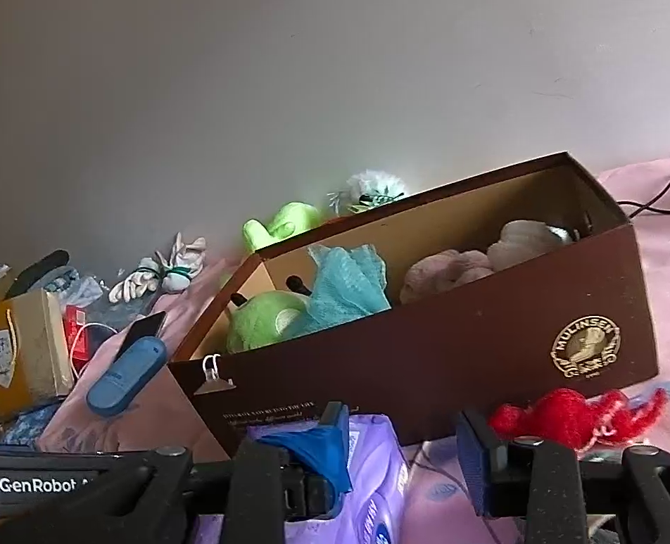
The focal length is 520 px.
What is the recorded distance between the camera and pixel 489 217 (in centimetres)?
46.1

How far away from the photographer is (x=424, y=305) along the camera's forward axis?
0.904ft

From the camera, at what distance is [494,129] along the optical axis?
67.6 centimetres

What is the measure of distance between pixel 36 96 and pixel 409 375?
1.107m

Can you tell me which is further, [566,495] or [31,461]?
[31,461]

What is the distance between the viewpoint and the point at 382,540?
243 millimetres

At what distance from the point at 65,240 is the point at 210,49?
2.156 feet

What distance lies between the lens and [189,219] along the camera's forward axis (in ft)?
3.193

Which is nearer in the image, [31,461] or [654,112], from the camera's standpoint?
[31,461]

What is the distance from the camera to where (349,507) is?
230mm

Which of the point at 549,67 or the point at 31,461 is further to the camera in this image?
the point at 549,67

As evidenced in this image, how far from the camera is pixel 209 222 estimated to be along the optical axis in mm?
954

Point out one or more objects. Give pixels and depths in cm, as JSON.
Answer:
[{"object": "purple soft pack", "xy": [369, 488], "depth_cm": 24.8}, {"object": "brown cardboard box", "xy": [478, 351], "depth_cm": 28.5}, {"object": "red knitted toy", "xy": [569, 413], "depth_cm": 25.4}]

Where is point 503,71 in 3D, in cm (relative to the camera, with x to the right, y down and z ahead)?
(21.6, -26.9, 63.4)

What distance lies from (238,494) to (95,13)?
1.033 meters

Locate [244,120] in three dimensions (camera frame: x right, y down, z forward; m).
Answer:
(-0.152, -0.246, 0.827)

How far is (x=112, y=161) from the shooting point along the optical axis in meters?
0.988

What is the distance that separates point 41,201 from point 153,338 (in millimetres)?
694
